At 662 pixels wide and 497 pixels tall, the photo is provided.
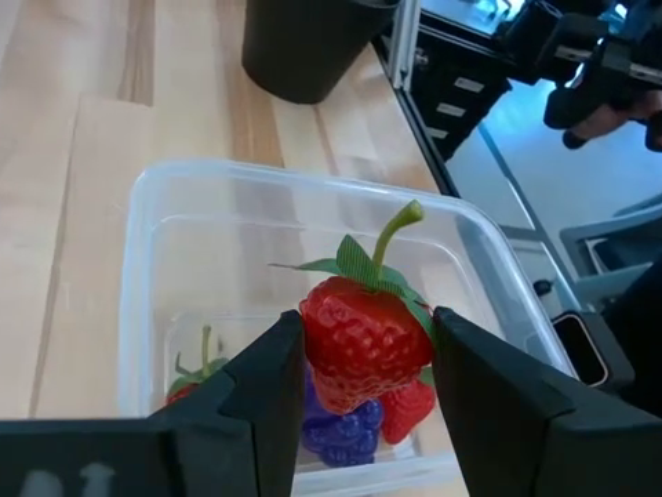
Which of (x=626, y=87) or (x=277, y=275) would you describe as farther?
(x=626, y=87)

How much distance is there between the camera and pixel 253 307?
240 millimetres

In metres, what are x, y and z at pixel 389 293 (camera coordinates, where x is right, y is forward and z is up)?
(0.013, 0.102, -0.010)

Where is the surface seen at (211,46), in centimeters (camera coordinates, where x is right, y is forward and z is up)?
(-10.0, 37.5, 17.0)

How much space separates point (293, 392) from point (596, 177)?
118.27 inches

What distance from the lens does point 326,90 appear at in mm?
380

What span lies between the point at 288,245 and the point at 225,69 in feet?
0.578

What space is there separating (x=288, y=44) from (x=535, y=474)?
13.07 inches

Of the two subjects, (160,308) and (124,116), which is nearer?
(160,308)

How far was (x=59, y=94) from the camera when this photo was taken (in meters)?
0.274

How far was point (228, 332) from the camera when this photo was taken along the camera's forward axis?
0.225 m

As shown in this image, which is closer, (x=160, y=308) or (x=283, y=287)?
(x=160, y=308)

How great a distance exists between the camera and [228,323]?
22.8cm

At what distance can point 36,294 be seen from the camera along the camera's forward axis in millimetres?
198

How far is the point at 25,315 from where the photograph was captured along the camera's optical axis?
191 mm

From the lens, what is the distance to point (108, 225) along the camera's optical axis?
0.768ft

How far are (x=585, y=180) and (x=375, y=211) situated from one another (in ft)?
9.111

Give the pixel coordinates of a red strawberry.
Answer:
[363, 336]
